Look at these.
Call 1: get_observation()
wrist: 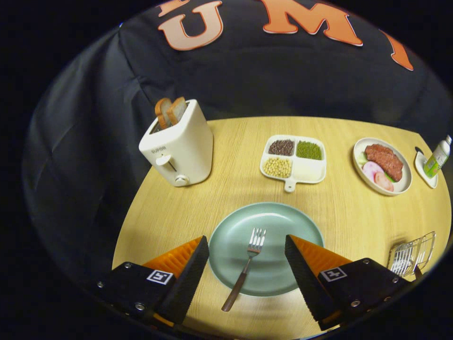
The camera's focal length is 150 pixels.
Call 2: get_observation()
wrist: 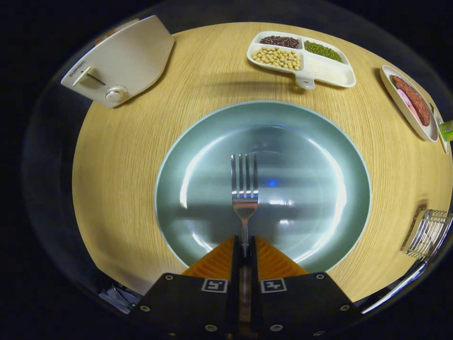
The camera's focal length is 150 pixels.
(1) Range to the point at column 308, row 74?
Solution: Approx. 13.8 centimetres.
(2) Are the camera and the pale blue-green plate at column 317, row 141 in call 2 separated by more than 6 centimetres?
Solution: Yep.
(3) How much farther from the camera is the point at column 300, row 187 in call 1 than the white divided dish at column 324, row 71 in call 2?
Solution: 18.0 centimetres.
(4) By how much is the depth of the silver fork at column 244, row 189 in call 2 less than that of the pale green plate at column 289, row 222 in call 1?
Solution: 11.5 centimetres.
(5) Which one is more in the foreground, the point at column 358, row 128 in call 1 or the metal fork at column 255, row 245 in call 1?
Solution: The metal fork at column 255, row 245 in call 1.
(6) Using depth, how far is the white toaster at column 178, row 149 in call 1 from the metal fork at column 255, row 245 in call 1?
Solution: Approx. 26.2 centimetres.
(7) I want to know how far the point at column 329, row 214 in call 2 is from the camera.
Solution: Approx. 13.0 centimetres.
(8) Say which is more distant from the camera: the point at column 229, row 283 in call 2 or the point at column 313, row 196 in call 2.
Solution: The point at column 313, row 196 in call 2.
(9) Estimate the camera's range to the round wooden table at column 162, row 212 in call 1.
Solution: Approx. 38.2 centimetres.
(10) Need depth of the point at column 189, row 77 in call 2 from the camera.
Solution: Approx. 18.8 centimetres.
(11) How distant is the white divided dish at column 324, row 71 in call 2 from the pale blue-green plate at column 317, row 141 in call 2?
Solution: Approx. 13.9 centimetres.
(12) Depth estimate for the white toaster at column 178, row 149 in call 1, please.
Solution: Approx. 30.2 centimetres.
